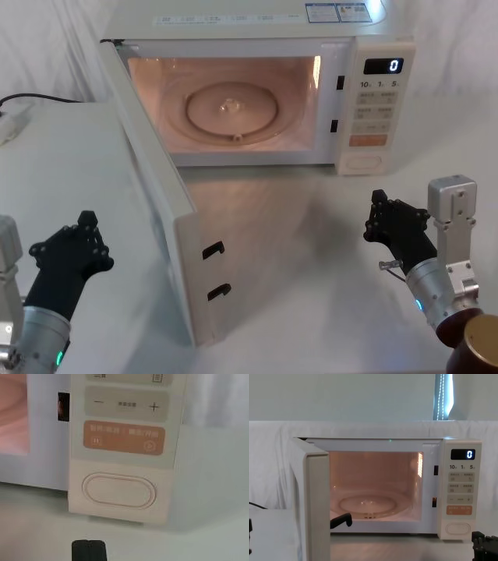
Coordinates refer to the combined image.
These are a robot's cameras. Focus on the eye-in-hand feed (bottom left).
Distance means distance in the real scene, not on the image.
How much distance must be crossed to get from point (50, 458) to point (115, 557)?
0.298ft

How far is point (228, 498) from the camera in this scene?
370 millimetres

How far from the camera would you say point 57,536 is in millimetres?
293

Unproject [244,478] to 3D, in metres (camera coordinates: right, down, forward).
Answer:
(0.125, 0.011, 0.404)

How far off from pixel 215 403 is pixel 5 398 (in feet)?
1.048

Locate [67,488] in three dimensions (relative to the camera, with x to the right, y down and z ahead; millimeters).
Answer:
(-49, 18, 306)

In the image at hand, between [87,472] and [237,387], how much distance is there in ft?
1.175

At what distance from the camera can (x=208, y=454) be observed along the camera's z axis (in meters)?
0.445

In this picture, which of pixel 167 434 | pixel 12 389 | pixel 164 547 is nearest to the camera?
pixel 167 434

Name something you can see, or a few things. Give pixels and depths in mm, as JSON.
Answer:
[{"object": "cream pill-shaped button", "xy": [118, 490], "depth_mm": 283}, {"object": "orange key", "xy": [123, 438], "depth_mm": 260}]

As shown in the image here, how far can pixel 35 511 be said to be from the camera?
0.316 m

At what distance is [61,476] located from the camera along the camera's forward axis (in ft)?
0.925

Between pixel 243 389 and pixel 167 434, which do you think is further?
pixel 243 389

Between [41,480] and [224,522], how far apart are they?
164mm

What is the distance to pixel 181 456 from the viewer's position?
434 mm

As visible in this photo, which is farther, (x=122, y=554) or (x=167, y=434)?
(x=122, y=554)

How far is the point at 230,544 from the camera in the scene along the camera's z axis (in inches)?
12.30

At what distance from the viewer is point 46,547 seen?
0.282 meters
